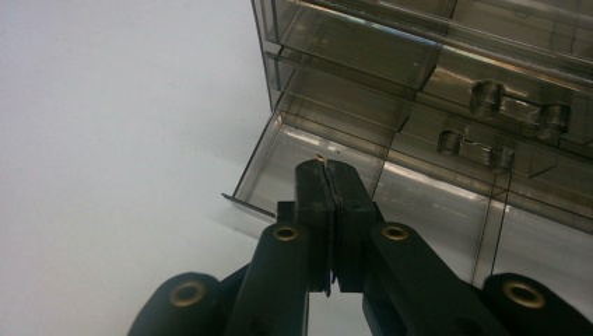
more distant of the spot at pixel (515, 111) / the spot at pixel (84, 66) = spot at pixel (84, 66)
the spot at pixel (508, 67) range from camera (inches) = 4.3
measured distance the spot at pixel (169, 154) to the spot at pixel (435, 45) (inches) = 6.8
the spot at pixel (365, 98) observed depth (inches) = 6.1
